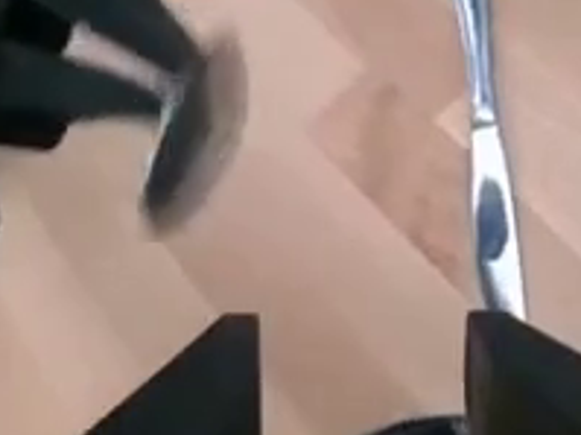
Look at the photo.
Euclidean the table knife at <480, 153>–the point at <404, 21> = 0.084 metres.
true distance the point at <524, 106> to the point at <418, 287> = 0.096 metres.
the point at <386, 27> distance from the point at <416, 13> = 0.016 metres.
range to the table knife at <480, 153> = 0.439 metres.
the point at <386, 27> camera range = 0.481 metres.
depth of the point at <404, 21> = 0.478 metres.
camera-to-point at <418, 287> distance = 0.433 metres.
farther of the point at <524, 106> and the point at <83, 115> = The point at <524, 106>.
